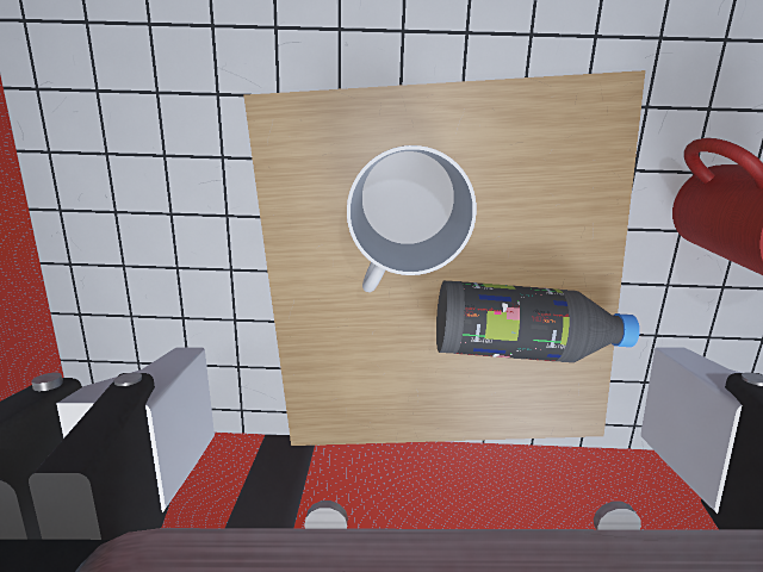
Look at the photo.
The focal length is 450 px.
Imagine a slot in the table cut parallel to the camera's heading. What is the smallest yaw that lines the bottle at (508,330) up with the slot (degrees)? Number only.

90

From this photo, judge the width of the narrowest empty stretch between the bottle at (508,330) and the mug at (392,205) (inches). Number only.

1.2

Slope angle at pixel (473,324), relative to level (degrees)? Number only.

12

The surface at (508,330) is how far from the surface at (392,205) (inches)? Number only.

5.9

